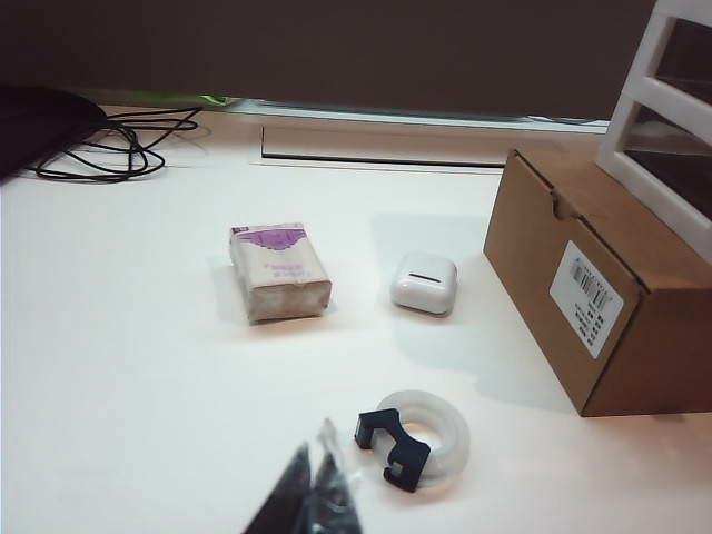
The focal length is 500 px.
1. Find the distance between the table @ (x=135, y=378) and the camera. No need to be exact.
Approximately 28 centimeters
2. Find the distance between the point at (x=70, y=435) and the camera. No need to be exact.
Approximately 24 centimeters
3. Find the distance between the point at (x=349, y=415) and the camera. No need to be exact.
Approximately 27 centimeters
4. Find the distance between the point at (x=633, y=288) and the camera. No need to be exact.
Approximately 24 centimeters
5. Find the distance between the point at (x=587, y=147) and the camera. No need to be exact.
Approximately 67 centimeters
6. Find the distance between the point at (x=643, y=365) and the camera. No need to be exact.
Approximately 27 centimeters
